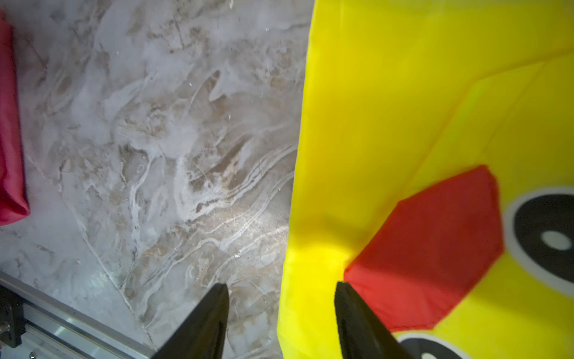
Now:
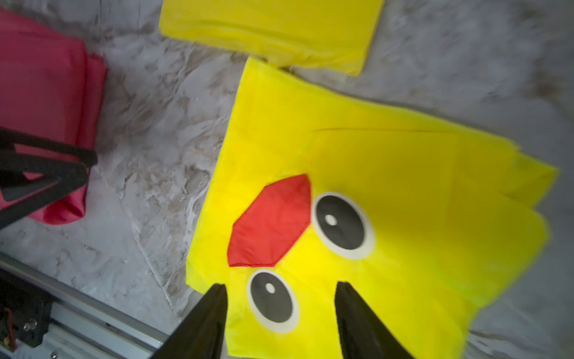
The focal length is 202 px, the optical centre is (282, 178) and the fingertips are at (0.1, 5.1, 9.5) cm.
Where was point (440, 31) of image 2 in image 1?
out of view
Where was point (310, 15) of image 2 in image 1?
out of view
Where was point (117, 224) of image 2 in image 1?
[63, 221]
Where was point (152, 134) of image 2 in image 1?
[77, 109]
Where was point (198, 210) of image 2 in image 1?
[141, 200]
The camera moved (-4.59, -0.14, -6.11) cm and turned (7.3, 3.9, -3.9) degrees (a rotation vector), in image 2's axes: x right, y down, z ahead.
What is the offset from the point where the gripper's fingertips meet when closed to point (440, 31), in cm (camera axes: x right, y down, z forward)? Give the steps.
Same point in image 1: out of view, so can't triangulate
Depth ≈ 18.2 cm
Right of the camera ≈ 14.3 cm
Down from the camera ≈ -12.4 cm
Offset = (right, down, depth) - fingertips = (14.3, -12.4, 18.2) - (0.1, 5.1, 9.5) = (14.2, -17.5, 8.7) cm
Between the fingers? no
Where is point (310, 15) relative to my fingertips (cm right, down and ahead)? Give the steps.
Same point in image 1: out of view, so can't triangulate
Depth ≈ 18.8 cm
Right of the camera ≈ 2.6 cm
Down from the camera ≈ -14.2 cm
Offset = (right, down, depth) - fingertips = (2.6, -14.2, 18.8) - (0.1, 5.1, 9.5) = (2.5, -19.3, 9.3) cm
Between the fingers? no
